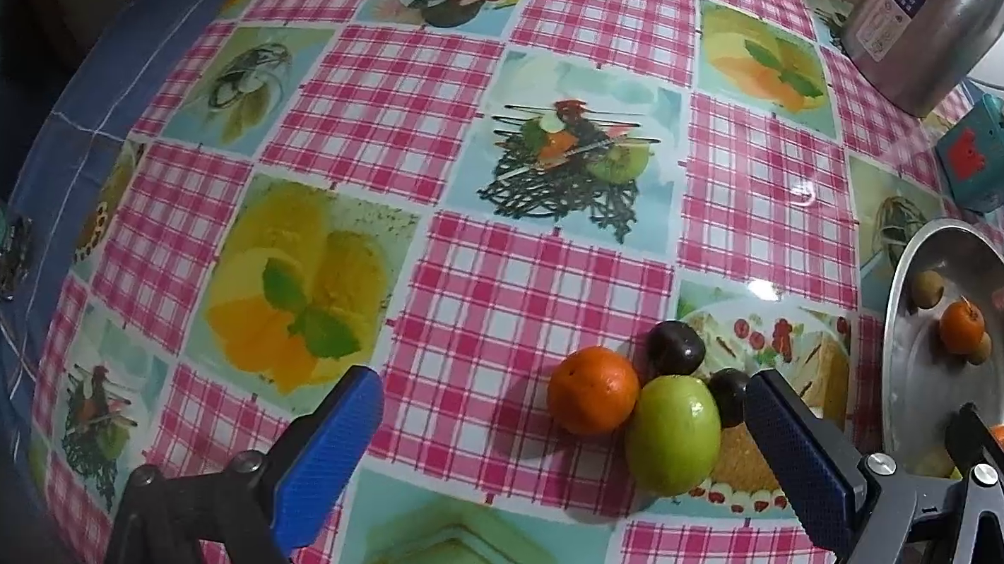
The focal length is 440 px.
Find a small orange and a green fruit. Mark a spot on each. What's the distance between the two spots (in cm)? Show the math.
Small orange: pixel (593, 387), depth ≈ 15.2 cm
Green fruit: pixel (672, 441), depth ≈ 14.2 cm
Gap across the image ≈ 3.5 cm
Depth gap = 15.2 - 14.2 = 1.0 cm
Straight-line distance = √(gap across the image² + depth gap²) = √(3.5² + 1.0²) = 3.6 cm
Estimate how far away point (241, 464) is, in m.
0.06
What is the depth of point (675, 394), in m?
0.15
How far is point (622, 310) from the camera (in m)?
0.20
